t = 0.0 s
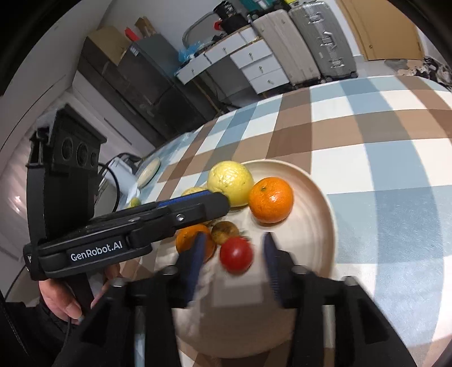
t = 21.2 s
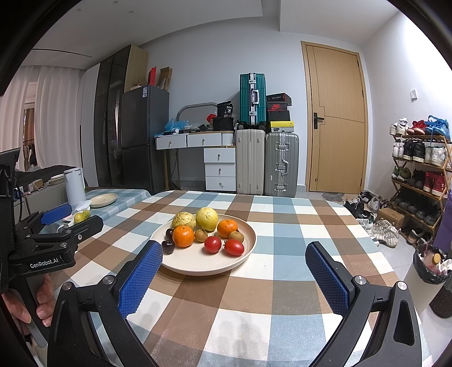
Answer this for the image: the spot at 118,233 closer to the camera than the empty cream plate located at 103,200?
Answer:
yes
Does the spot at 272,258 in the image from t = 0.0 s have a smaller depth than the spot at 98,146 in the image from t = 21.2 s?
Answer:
yes
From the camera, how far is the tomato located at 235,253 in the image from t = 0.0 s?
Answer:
around 13.8 cm
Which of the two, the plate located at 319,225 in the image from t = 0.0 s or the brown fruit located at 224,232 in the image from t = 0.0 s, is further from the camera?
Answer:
the brown fruit
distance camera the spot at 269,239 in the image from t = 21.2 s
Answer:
around 36.2 cm
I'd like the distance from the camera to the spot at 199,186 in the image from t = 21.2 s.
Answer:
around 243.6 cm
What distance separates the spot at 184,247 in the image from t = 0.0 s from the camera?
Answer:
around 17.2 cm
